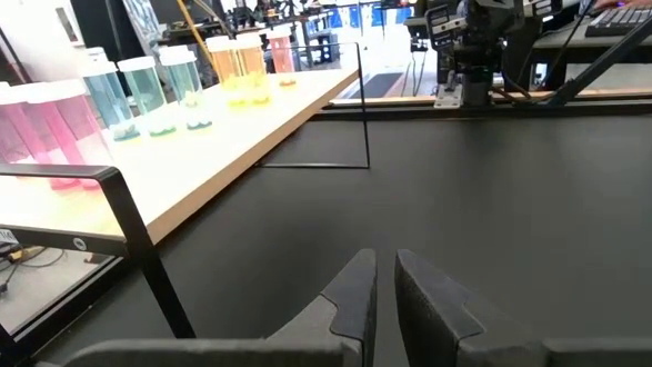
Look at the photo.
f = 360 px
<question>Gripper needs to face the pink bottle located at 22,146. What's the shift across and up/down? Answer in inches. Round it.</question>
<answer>The in-plane displacement between the gripper axis and the pink bottle located at 22,146 amounts to 9 inches left and 1 inch up.</answer>
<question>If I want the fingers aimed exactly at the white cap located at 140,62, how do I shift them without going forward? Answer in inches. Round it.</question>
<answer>The planar move that aligns the end effector with the white cap located at 140,62 is 7 inches left and 3 inches up.</answer>
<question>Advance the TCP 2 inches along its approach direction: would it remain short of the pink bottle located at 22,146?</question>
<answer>Yes</answer>
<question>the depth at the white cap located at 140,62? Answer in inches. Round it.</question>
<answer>The camera sees the white cap located at 140,62 at a depth of 11 inches.</answer>
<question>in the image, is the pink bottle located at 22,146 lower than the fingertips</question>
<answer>No.</answer>
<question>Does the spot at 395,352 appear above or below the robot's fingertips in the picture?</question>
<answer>The spot at 395,352 appears below the robot's fingertips in the picture.</answer>
